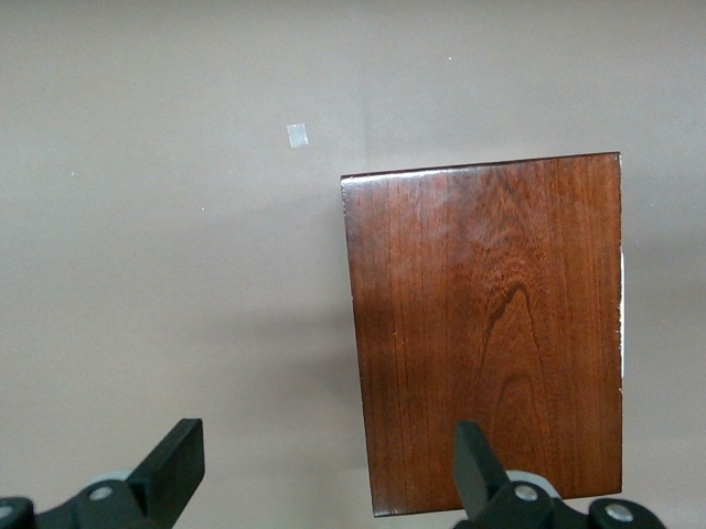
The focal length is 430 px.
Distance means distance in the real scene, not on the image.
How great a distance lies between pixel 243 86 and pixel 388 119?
0.655 feet

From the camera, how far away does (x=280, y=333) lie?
0.617m

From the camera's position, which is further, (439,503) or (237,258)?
(237,258)

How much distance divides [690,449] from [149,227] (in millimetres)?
869

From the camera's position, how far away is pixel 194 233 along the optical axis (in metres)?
0.595

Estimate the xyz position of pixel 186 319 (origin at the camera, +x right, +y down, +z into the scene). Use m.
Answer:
(-0.243, 0.072, 0.612)

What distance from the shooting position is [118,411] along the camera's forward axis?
24.82 inches

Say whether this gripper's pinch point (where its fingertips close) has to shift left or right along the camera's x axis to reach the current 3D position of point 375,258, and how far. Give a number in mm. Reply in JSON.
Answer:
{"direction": "right", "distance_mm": 28}

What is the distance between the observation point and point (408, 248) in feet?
1.284

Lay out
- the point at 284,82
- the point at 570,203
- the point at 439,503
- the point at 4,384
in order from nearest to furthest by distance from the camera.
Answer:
1. the point at 570,203
2. the point at 439,503
3. the point at 284,82
4. the point at 4,384

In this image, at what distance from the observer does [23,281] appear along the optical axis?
601 mm

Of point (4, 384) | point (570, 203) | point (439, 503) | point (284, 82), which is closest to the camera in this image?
point (570, 203)

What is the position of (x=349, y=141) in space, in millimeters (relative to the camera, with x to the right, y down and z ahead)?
(-10, -173, 580)

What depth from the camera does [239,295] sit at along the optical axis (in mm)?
608

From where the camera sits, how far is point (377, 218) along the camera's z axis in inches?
15.23

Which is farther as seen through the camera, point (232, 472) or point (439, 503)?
point (232, 472)

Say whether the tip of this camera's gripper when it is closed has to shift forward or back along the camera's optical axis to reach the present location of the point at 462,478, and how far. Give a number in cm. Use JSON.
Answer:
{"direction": "back", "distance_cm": 2.9}

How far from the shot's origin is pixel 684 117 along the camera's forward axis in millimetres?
582

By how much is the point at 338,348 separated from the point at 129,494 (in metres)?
0.514

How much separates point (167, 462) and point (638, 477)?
0.772 m

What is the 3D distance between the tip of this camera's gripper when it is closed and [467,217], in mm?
273

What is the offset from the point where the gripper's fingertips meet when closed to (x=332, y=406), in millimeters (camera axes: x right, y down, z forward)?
(-25, 141, 468)

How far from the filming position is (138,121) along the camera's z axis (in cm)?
57.3

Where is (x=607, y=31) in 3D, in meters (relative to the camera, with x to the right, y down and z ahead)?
(0.334, -0.317, 0.565)

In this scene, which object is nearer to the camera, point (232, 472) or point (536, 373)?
point (536, 373)

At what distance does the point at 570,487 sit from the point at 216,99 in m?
0.621

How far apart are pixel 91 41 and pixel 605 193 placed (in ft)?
2.113
